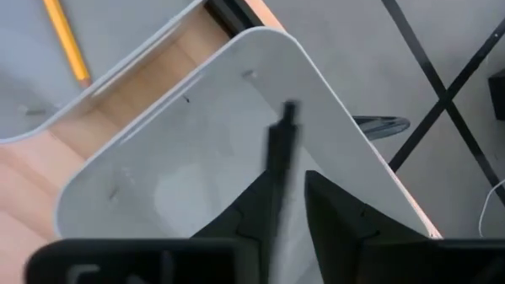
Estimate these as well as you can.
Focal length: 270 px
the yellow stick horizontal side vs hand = Left.
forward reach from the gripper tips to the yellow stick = 8 centimetres.
